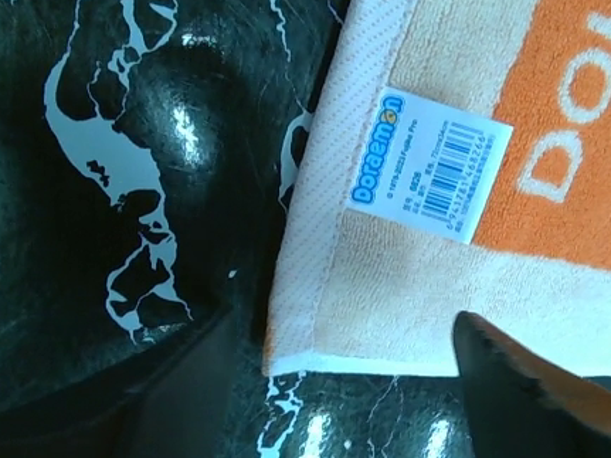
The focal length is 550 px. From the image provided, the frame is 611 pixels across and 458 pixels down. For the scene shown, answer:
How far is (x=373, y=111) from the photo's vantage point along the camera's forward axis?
15.1 centimetres

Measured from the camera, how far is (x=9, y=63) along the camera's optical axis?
118 millimetres

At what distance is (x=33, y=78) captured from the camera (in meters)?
0.121

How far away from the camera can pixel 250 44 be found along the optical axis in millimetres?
134

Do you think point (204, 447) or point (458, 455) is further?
point (458, 455)

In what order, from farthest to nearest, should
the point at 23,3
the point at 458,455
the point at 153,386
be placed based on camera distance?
the point at 458,455 → the point at 23,3 → the point at 153,386

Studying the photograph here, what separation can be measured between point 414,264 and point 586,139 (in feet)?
0.244

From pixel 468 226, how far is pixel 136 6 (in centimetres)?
11.2

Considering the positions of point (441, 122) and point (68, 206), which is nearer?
point (68, 206)

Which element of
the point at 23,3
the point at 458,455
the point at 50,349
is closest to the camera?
the point at 23,3

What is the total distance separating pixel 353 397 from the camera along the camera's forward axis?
0.189m

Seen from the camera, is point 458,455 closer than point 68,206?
No

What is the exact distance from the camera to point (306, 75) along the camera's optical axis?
142 mm

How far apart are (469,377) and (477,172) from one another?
0.225 feet

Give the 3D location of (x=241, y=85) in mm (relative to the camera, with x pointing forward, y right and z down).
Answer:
(137, -15, -34)

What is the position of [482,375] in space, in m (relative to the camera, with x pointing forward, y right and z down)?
(0.112, 0.037, 0.031)

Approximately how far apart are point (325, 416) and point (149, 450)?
0.110 m

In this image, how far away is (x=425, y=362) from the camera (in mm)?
192

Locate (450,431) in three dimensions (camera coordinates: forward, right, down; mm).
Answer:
(216, 59, 82)

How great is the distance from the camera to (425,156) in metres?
0.159

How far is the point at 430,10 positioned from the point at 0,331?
0.134 m

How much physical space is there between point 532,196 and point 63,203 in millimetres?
141

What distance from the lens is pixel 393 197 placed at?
161 mm
